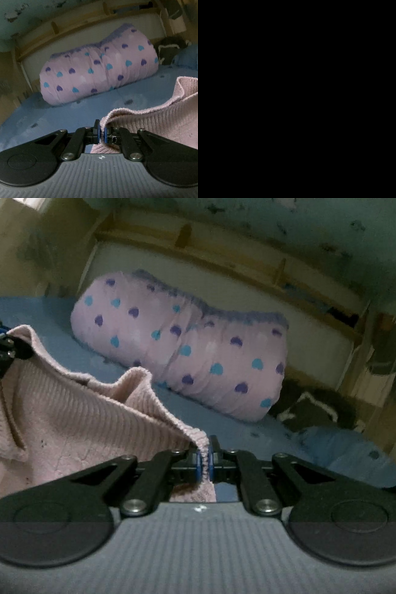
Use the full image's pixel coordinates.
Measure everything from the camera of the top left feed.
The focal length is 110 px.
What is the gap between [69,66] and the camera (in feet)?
2.361

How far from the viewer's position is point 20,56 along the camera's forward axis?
1101mm

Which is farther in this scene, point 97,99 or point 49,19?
point 49,19

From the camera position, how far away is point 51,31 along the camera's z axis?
3.492 ft

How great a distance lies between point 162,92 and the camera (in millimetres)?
507

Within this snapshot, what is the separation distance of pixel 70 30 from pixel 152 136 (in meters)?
1.246

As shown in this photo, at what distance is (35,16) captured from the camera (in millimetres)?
746

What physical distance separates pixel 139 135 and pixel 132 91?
596 millimetres

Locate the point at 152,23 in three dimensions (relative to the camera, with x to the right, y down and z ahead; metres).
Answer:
(0.641, -0.916, 1.054)

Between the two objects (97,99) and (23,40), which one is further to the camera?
(23,40)

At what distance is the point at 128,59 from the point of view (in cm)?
66.5

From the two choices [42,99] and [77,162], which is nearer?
[77,162]

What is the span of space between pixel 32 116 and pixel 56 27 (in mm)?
991

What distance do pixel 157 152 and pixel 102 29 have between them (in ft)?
4.374

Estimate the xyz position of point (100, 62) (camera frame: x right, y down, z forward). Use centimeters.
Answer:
(0.5, -23.1, 69.9)

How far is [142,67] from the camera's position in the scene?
68.4cm

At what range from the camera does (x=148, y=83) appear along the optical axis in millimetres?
684
